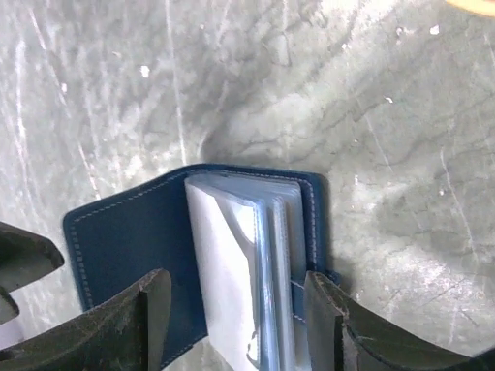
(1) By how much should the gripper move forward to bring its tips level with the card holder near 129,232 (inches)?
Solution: Around 1.5 inches to go.
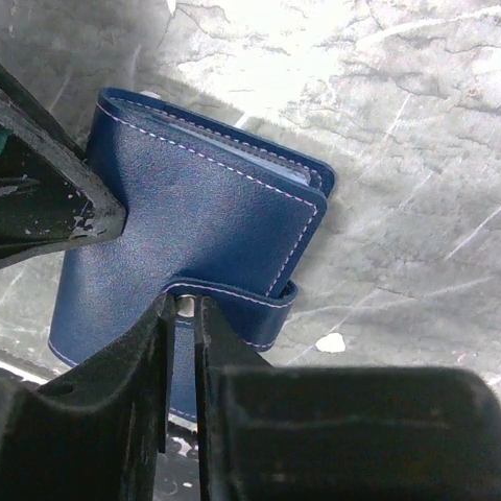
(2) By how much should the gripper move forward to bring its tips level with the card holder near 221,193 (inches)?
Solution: Around 0.6 inches to go.
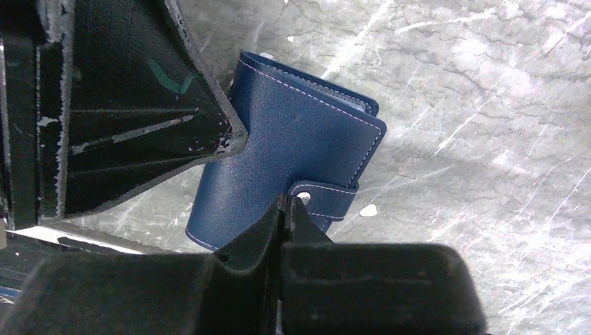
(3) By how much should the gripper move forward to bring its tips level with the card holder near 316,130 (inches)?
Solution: Around 0.9 inches to go.
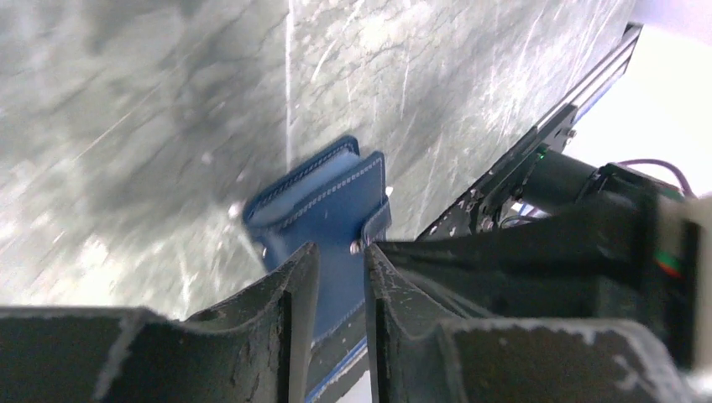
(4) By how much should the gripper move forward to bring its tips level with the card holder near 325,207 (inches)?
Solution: Around 1.0 inches to go.
